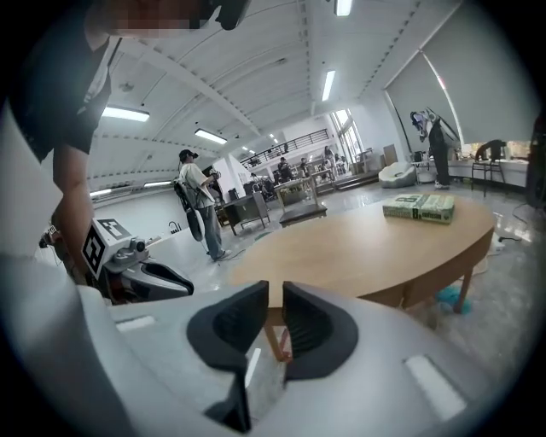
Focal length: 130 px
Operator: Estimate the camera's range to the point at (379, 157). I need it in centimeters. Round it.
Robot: approx. 350 cm
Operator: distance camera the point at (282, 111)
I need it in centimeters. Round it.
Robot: approx. 323 cm
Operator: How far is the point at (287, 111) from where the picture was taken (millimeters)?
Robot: approx. 3305 mm
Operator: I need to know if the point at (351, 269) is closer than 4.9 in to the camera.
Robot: no
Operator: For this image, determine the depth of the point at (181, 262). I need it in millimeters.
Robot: approx. 2052 mm
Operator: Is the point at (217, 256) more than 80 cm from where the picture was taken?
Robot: yes
